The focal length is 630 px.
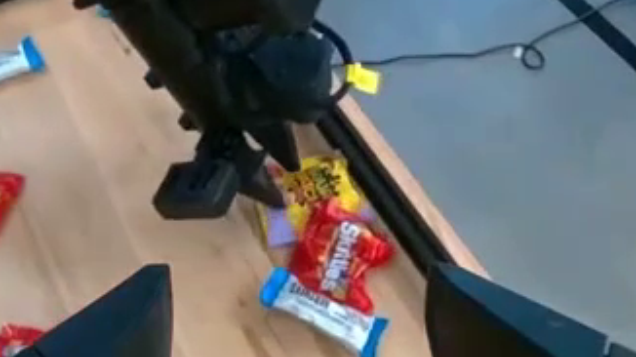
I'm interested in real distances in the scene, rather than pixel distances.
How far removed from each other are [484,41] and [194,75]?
5.209 feet

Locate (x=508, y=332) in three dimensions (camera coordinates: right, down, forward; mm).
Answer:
(23, 19, 82)

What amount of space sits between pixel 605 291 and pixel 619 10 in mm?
935

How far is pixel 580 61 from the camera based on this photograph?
72.71 inches

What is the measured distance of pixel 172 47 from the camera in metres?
0.378

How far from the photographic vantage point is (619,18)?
1.961m

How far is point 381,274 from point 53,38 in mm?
371

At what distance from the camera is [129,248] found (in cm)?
47.1

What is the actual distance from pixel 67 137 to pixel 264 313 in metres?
0.226

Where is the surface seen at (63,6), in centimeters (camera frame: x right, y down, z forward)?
(-25.0, -16.9, 59.7)

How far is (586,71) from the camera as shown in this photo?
6.006 feet

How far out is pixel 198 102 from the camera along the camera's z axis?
1.350ft

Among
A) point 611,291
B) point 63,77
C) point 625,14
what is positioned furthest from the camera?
point 625,14

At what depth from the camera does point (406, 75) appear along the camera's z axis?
68.97 inches

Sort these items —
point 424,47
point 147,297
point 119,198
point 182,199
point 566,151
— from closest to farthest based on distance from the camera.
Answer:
1. point 147,297
2. point 182,199
3. point 119,198
4. point 566,151
5. point 424,47

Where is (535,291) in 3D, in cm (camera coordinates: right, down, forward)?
(47.3, 25.0, 145.3)

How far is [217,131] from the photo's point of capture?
429 mm

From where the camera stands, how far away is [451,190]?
5.148ft

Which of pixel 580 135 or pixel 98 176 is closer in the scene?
pixel 98 176

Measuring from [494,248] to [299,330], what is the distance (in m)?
1.122

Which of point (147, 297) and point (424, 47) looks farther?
point (424, 47)

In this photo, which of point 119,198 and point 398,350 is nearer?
point 398,350

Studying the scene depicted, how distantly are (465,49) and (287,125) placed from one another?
4.783 feet
